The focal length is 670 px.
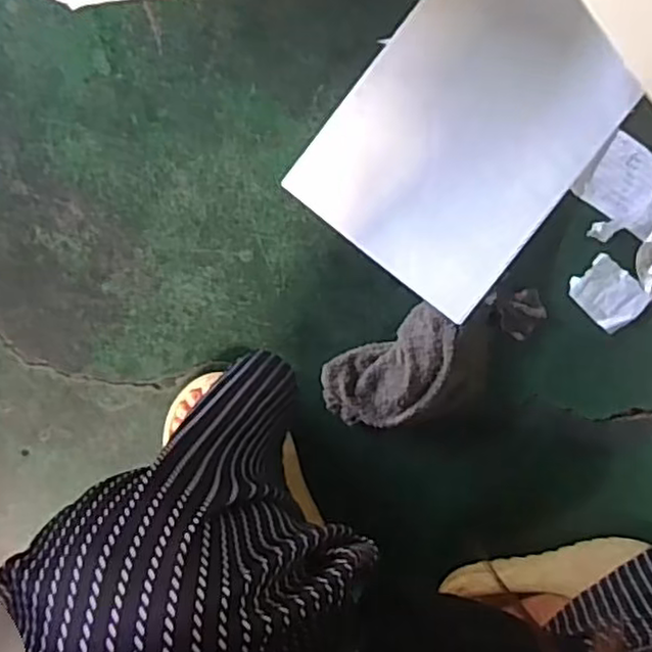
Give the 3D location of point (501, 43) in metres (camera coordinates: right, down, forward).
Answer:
(0.155, -0.248, 0.598)

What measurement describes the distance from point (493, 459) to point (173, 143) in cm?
42.4

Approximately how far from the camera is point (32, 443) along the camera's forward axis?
669 millimetres

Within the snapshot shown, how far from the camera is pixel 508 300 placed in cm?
62.7

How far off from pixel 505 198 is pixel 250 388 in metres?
0.316

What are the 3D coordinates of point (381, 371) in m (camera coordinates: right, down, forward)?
(0.053, 0.043, 0.629)

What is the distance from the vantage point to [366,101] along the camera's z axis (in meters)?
0.617

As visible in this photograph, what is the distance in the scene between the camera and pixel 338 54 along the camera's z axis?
2.032 ft

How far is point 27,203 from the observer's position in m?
0.643

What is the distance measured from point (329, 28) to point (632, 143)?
29.5cm

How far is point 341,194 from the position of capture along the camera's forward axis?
0.631 metres

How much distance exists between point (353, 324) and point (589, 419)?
26.0 centimetres

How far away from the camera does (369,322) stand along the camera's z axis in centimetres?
64.0

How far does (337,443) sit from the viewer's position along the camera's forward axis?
0.664m

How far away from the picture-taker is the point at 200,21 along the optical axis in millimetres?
619

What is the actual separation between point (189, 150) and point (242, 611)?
0.471m

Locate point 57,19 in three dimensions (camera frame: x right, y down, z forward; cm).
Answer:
(-22.8, -26.1, 62.2)

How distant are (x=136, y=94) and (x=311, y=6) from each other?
0.173 meters
